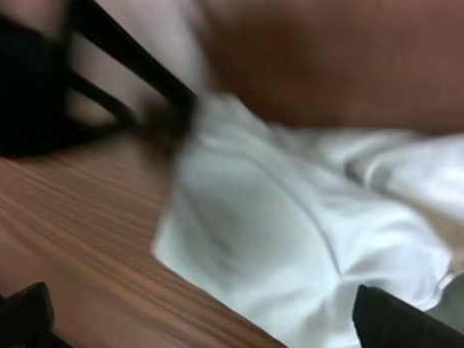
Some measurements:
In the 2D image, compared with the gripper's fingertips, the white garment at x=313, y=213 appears higher.
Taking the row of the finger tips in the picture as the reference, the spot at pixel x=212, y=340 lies below it.
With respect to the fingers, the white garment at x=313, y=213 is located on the right.
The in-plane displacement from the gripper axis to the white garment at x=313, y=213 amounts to 6.1 cm to the right and 2.8 cm down.
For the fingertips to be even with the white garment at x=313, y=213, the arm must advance 9.9 cm.
